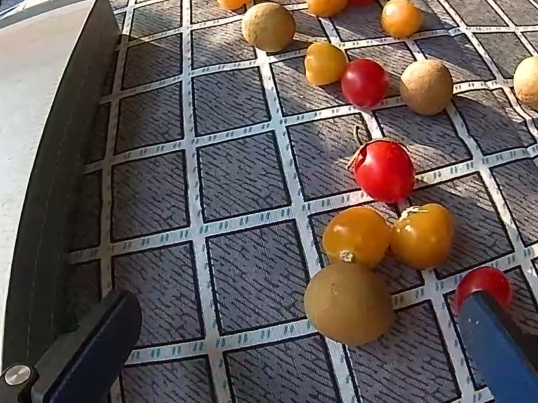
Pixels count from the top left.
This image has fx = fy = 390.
Q1. how far between the red fruit at 382,166 and the brown fruit at 346,300
In inches, please. A rough figure will do.
A1. approx. 2 inches

Q2. Across, is the red fruit at 382,166 bigger than 0.4 inches?
A2. yes

Q3. If I'm looking through this camera, how far away is the brown fruit at 346,300 in inches? A rough figure will do.
A3. approx. 4 inches

